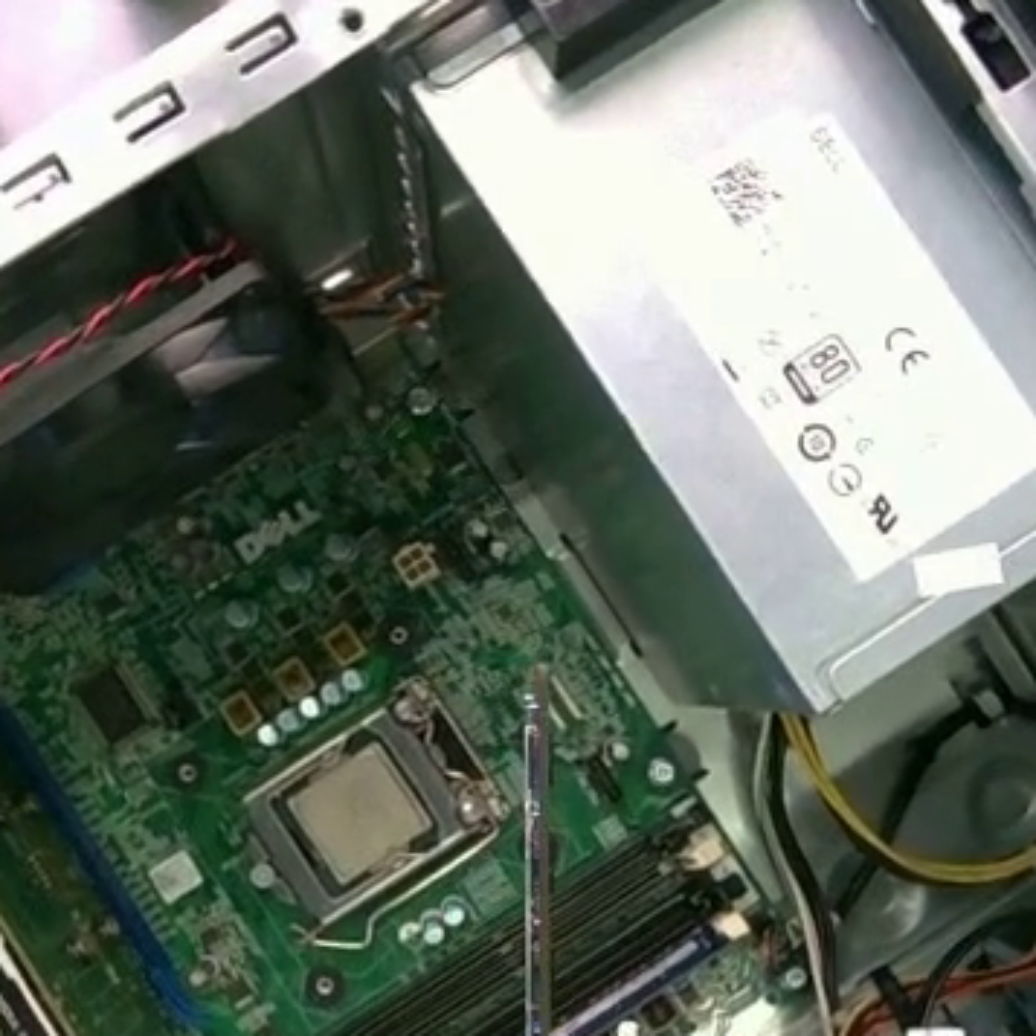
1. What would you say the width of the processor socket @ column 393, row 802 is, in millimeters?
Around 66 millimeters across.
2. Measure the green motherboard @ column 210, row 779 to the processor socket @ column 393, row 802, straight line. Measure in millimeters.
Close to 55 millimeters.
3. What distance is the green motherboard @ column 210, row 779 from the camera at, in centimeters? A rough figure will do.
34 centimeters.
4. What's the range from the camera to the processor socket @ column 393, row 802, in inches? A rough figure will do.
That's 13 inches.
